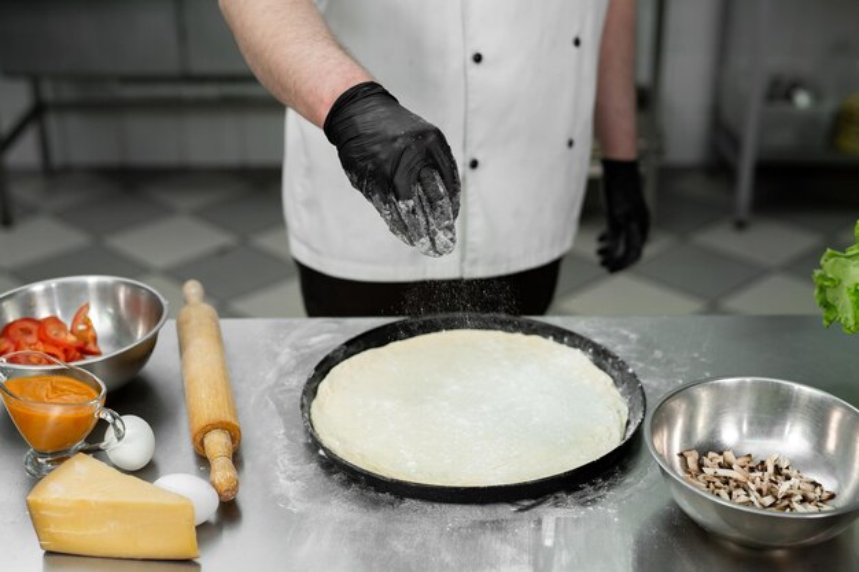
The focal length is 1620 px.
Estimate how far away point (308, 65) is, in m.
1.708
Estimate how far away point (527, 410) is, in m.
1.658
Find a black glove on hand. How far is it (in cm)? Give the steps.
Pixel: (398, 166)
Edges: (346, 91), (453, 247)
Size in pixels = sqrt((453 - 346)**2 + (247 - 91)**2) = 189 px
Physical size ~ 18.9 cm
Depth = focal length * physical size / size in pixels = 1620 * 18.9 / 189 = 162.0 cm
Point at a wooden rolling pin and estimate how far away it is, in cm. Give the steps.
Pixel: (207, 390)
Edges: (188, 280), (227, 499)
Size in pixels = sqrt((227 - 188)**2 + (499 - 280)**2) = 222 px
Physical size ~ 22.4 cm
Depth = focal length * physical size / size in pixels = 1620 * 22.4 / 222 = 163.5 cm
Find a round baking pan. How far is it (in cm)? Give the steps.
Pixel: (479, 323)
Edges: (303, 399), (644, 410)
Size in pixels = sqrt((644 - 303)**2 + (410 - 399)**2) = 341 px
Physical size ~ 35.8 cm
Depth = focal length * physical size / size in pixels = 1620 * 35.8 / 341 = 170.1 cm
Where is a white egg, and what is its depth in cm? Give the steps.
Pixel: (192, 494)
Edges: (165, 475), (217, 509)
Size in pixels = sqrt((217 - 165)**2 + (509 - 475)**2) = 62 px
Physical size ~ 5.7 cm
Depth = focal length * physical size / size in pixels = 1620 * 5.7 / 62 = 148.9 cm
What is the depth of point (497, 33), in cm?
192.1
